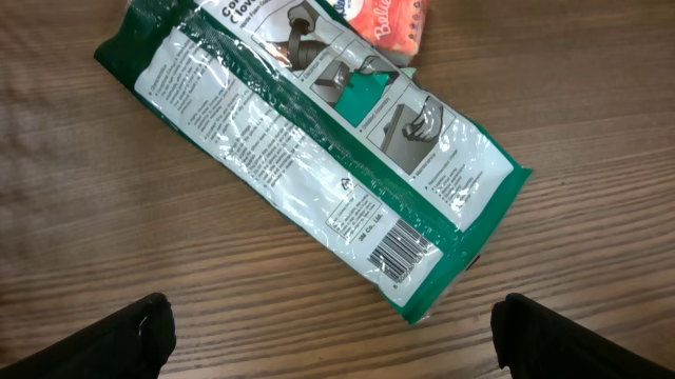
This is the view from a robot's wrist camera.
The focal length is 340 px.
In a top-to-bottom list of what's in the photo, would the package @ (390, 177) be placed ahead of the barcode?
yes
Counting pixel rows from the top of the image, which of the package or the barcode has the lower row index?
the package
